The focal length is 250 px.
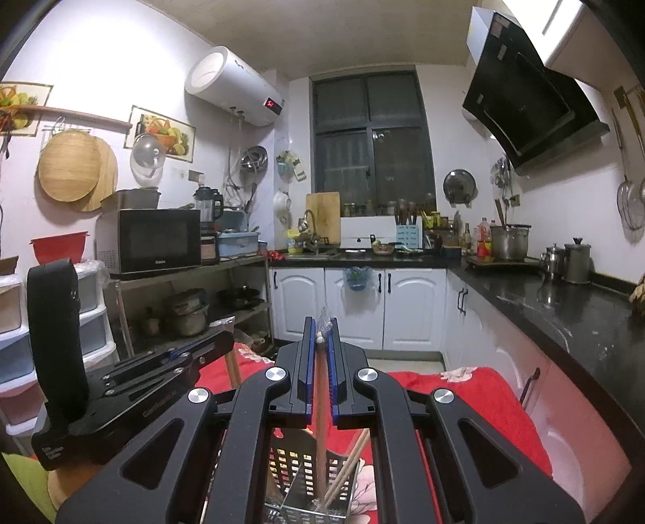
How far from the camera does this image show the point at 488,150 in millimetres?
1633

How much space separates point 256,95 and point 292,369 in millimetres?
2031

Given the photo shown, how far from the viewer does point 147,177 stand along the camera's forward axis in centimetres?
112.3

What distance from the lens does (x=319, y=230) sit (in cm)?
223.0

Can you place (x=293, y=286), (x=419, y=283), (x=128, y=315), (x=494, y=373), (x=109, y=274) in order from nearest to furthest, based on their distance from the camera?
(x=494, y=373) < (x=109, y=274) < (x=128, y=315) < (x=419, y=283) < (x=293, y=286)

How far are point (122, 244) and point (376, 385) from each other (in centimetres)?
105.8

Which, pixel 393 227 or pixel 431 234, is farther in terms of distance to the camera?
pixel 393 227

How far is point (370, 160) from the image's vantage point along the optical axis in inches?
86.14

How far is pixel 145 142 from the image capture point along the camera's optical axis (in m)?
1.05

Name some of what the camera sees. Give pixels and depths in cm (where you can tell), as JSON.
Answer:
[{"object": "black countertop", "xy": [563, 315]}, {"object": "microwave", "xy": [152, 242], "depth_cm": 85.5}]

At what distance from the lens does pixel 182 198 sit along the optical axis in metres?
1.44

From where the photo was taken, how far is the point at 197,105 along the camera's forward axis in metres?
1.42

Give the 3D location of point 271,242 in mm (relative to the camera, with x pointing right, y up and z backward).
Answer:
(-424, 187, -2105)

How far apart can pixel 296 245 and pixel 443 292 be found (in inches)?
52.70

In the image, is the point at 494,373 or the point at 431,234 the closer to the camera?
the point at 494,373

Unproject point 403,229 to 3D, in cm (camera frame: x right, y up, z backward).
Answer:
(70.1, 29.9, -200.1)

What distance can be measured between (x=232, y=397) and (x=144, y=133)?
1.66 metres

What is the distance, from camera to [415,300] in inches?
60.01
